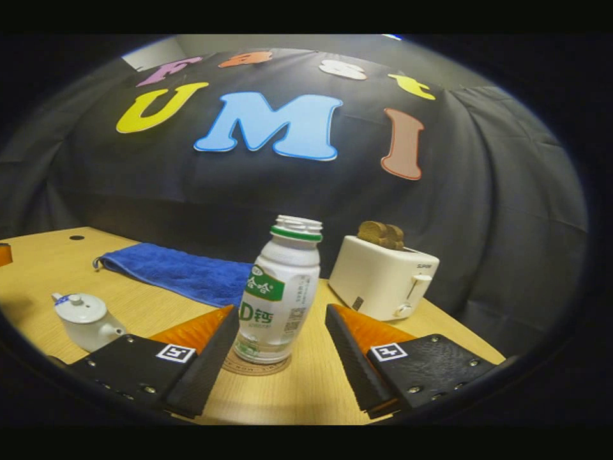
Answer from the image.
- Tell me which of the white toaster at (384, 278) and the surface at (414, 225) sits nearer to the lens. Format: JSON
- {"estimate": "white toaster at (384, 278)"}
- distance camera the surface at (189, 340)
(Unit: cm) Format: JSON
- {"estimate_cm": 8}
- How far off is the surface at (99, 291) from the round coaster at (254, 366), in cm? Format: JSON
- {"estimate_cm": 29}
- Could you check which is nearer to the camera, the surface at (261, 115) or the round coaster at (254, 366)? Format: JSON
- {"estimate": "round coaster at (254, 366)"}
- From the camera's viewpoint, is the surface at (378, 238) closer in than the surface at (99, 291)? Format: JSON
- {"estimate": false}
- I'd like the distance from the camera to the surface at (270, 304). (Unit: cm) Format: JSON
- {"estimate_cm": 16}
